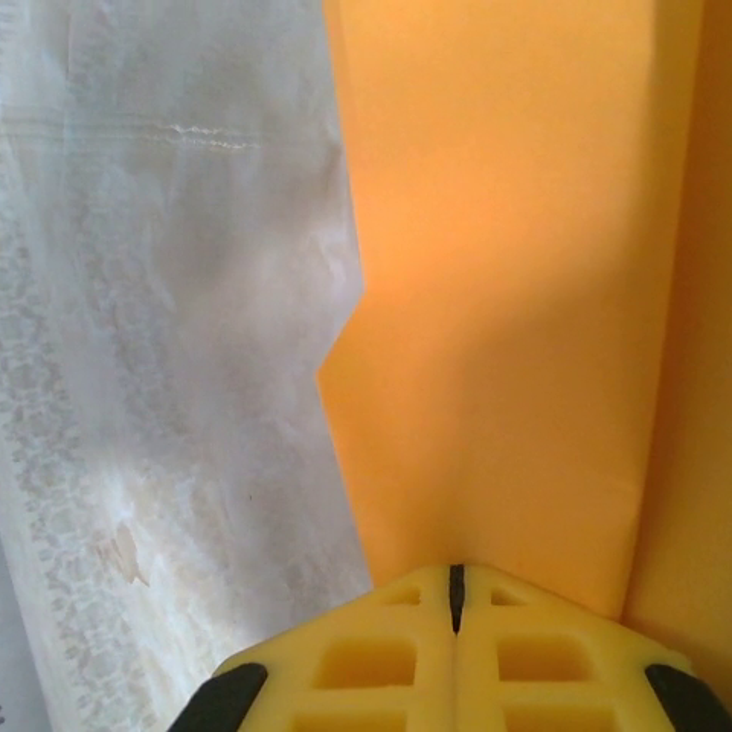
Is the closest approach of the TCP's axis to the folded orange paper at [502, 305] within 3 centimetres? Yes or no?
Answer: No.
